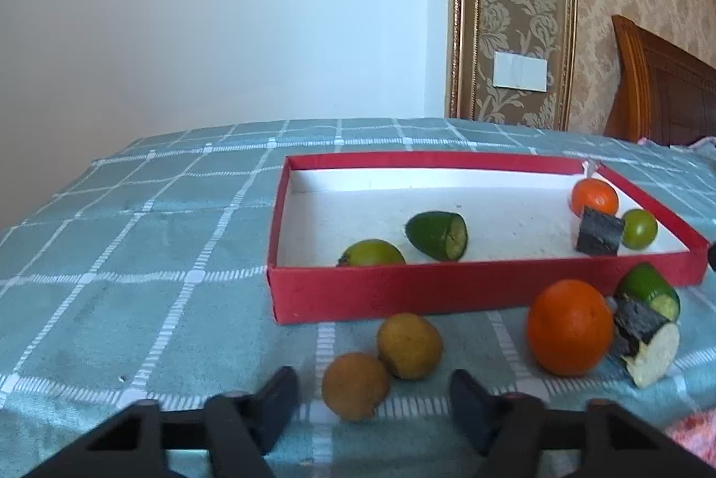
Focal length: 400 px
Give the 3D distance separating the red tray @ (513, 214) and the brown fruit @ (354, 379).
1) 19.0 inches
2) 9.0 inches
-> 2
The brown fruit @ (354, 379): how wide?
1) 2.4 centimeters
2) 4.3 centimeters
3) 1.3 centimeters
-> 1
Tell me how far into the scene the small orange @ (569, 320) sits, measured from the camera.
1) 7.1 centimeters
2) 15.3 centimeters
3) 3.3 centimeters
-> 2
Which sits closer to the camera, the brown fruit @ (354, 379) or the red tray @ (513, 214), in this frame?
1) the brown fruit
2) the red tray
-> 1
